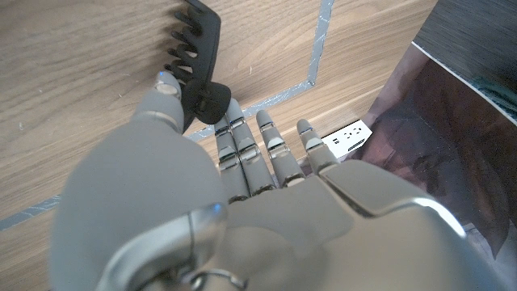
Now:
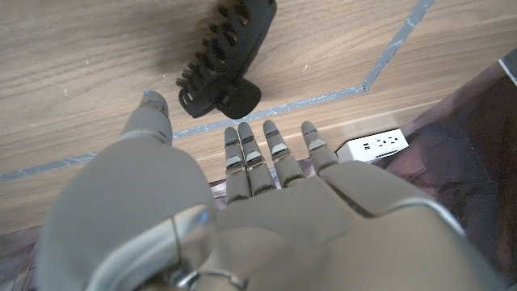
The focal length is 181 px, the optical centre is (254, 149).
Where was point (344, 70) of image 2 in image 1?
[286, 68]
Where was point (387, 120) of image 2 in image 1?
[345, 112]
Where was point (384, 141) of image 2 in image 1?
[350, 133]
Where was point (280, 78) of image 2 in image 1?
[231, 83]
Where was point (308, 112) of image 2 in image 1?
[270, 115]
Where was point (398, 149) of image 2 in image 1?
[365, 137]
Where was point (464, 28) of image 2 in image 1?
[369, 19]
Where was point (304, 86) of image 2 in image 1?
[256, 88]
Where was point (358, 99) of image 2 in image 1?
[310, 95]
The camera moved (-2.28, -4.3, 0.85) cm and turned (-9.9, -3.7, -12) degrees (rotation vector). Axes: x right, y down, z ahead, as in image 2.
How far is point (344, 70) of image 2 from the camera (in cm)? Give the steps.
Same point in image 1: (286, 68)
Lens distortion: small, but non-square pixels can throw off triangulation
Depth by eye ≈ 21.2 cm
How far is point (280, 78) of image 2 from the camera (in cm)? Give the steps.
Same point in image 1: (231, 83)
Lens distortion: small
Corrected for the turn = (231, 83) rotated by (9.9, 3.7, 12) degrees = (260, 43)
Shift in y = 43 - 78 = -35 px
Pixels from centre = 43 - 149 = -106 px
Depth = (focal length · move down - pixels from centre · move ahead) / shift = (181 · (-4.3) - (-106) · 0.85) / (-35) = (-778.3 - (-90.1)) / (-35) = -688.2 / (-35) = 19.7 cm
